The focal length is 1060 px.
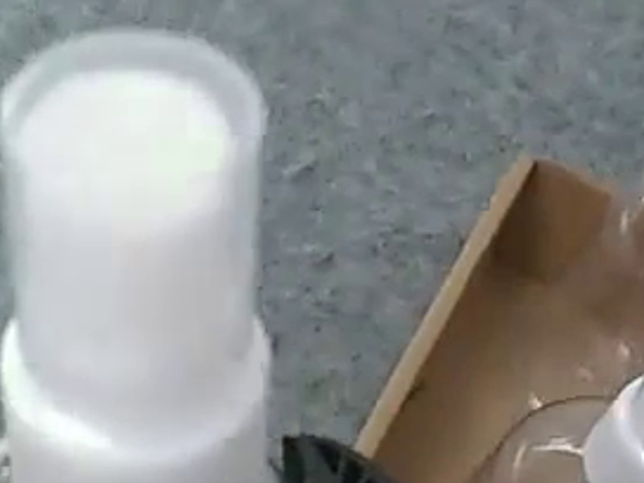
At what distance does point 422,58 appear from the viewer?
0.378 metres

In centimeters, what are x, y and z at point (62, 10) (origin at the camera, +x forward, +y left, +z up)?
(36.7, 9.0, 8.1)

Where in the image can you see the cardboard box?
(453, 318)

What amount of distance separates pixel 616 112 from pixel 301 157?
0.108 meters

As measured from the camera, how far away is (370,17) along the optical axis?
38.4 cm

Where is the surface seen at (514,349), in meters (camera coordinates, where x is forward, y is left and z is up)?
(0.331, -0.057, -0.033)

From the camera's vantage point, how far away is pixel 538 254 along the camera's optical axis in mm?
339

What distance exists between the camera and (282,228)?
336 millimetres

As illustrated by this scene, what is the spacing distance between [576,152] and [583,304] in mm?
60

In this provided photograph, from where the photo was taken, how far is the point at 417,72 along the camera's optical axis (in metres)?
0.374

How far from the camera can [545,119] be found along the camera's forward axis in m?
0.372

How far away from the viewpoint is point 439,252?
1.111 ft

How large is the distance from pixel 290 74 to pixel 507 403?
5.13 inches

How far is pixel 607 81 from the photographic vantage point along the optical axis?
0.384 meters
